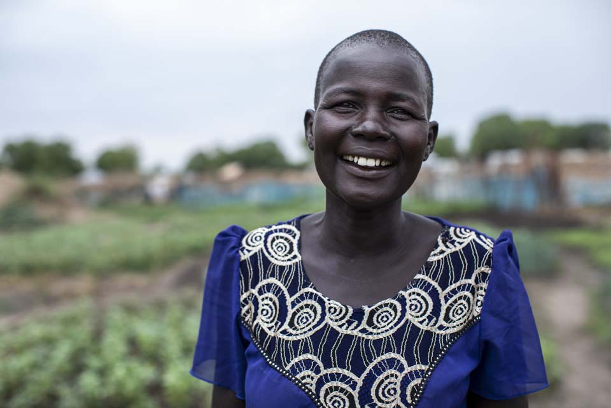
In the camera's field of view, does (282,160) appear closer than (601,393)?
No

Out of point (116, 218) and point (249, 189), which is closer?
point (116, 218)

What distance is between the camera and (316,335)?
3.99ft

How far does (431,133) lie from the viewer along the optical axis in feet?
4.27

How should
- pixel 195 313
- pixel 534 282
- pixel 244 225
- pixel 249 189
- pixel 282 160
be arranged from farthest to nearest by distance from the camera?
pixel 282 160
pixel 249 189
pixel 244 225
pixel 534 282
pixel 195 313

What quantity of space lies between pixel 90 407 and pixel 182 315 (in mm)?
2395

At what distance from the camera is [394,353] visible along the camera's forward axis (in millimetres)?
1175

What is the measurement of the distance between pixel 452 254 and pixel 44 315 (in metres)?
6.43

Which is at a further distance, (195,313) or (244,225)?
(244,225)

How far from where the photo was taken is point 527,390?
1188 millimetres

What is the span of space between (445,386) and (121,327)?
514 centimetres

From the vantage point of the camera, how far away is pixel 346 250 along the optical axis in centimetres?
135

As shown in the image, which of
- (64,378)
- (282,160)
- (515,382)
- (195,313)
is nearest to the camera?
(515,382)

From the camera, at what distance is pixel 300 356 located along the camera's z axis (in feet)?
3.97

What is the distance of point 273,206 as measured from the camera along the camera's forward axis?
2088cm

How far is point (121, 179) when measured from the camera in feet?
85.5

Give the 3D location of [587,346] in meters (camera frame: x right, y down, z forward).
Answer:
(3.34, 1.68, 5.68)

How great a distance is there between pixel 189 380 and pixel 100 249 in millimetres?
7451

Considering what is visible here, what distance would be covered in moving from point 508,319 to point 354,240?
0.44 metres

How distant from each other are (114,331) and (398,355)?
489cm

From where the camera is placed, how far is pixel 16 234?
14.6 meters

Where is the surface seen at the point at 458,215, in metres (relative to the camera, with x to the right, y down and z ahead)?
(4.46, 0.34, 13.98)

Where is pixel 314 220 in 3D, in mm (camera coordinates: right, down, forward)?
(29, 50, 1485)
